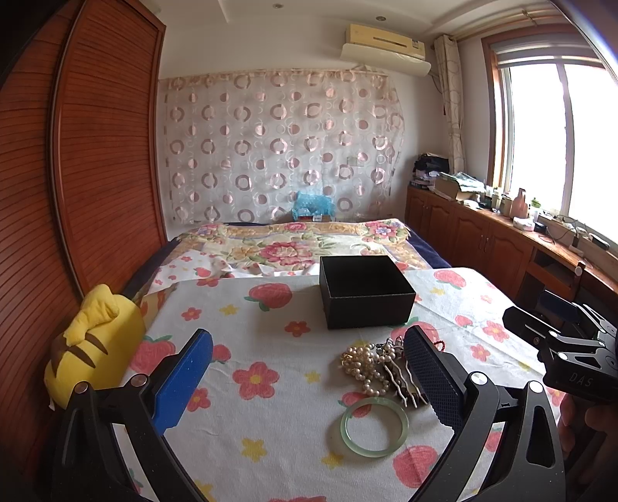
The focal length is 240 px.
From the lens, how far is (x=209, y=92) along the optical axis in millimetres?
1589

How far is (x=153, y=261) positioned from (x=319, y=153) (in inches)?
65.58

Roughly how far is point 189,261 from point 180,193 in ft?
4.397

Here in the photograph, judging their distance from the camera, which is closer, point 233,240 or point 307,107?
point 233,240

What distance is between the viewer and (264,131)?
184.3 centimetres

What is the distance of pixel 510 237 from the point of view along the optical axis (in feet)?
3.418

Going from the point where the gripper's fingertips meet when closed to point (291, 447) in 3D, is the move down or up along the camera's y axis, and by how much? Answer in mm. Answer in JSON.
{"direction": "down", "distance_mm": 142}

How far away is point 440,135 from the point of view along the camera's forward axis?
1965mm

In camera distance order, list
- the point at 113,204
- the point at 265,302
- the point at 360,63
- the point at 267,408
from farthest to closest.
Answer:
the point at 360,63, the point at 113,204, the point at 265,302, the point at 267,408

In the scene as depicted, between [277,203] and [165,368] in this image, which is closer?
[165,368]

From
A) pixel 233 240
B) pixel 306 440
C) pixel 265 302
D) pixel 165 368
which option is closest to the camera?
pixel 165 368

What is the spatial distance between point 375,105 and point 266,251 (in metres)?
1.747

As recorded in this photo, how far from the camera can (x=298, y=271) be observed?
1033mm

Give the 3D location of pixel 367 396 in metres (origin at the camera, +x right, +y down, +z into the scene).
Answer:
(0.066, 0.149, 0.230)

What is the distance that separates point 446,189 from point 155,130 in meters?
2.097

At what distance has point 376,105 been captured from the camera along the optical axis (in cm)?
180.8

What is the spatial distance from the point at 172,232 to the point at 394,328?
236.3 cm

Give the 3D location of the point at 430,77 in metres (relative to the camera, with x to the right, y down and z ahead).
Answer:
(1.276, -1.947, 1.677)

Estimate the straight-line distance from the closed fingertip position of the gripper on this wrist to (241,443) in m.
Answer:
0.162

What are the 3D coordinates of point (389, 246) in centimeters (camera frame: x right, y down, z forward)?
(46.6, -9.5, 131.5)

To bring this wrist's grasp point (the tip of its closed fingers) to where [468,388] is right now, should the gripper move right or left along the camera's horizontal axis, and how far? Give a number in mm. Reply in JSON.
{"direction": "right", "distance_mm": 54}

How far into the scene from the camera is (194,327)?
0.325 meters

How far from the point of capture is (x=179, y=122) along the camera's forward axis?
1.664 metres

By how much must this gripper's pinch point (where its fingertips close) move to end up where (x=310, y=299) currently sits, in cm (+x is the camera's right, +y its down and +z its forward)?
(0.4, 2.8, 26.9)

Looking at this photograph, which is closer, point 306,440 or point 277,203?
point 306,440

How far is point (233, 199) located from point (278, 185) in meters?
0.440

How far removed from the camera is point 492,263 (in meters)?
1.213
